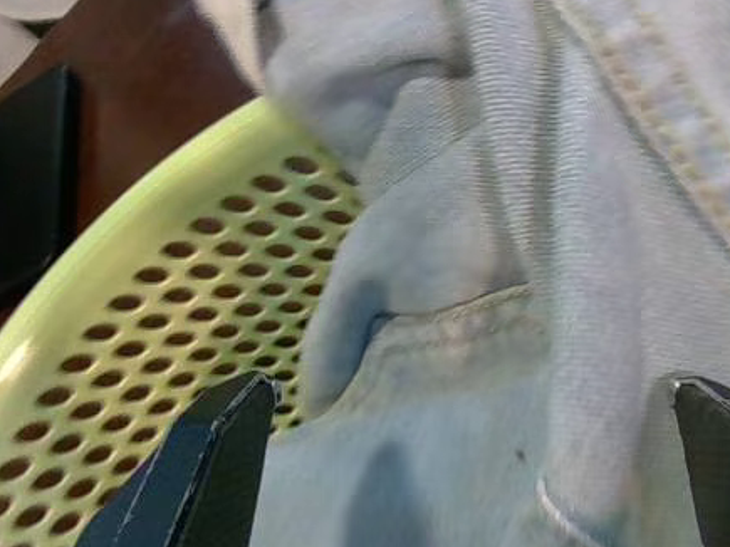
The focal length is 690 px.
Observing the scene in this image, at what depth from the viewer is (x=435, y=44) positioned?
154 millimetres

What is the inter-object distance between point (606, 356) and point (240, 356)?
0.152 m

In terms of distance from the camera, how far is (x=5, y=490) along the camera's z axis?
0.191 metres

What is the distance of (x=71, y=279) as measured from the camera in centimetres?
19.2

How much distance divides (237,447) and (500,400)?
0.243ft

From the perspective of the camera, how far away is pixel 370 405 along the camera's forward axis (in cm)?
16.3

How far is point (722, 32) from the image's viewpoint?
0.385 feet

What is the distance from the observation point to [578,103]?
111 mm

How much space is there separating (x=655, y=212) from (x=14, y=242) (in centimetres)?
34.8

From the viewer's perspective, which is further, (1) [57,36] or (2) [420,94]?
(1) [57,36]

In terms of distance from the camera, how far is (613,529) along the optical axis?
104 mm

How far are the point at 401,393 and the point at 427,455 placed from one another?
0.016 meters

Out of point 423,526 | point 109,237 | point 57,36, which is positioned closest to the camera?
point 423,526

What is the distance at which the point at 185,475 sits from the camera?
79 mm

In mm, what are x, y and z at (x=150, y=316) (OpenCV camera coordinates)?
(-64, 13, 212)

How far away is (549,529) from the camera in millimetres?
105

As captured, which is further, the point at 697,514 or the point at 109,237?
the point at 109,237

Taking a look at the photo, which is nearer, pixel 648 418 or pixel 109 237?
pixel 648 418

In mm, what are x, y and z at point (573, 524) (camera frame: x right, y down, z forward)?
(32, 39, 103)

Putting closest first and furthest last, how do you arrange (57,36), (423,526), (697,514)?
(697,514), (423,526), (57,36)

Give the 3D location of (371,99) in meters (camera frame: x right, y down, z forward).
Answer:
(0.002, -0.042, 0.168)

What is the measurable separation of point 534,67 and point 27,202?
0.340 metres

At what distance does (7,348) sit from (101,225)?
4.0 cm
